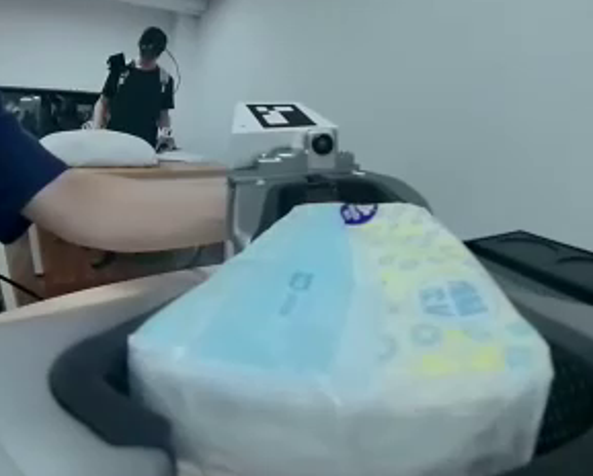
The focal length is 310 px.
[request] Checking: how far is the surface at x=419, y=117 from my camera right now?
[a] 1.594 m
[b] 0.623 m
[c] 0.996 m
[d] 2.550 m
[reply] [c]
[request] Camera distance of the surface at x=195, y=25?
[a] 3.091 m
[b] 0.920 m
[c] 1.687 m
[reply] [a]
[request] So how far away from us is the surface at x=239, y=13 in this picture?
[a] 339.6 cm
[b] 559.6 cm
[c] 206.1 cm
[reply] [c]
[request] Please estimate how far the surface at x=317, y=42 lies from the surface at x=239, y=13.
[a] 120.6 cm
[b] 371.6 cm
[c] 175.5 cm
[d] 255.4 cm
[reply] [a]
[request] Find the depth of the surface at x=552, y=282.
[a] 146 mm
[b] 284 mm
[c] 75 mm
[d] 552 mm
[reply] [b]
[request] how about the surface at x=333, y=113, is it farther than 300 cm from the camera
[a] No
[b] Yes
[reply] [a]
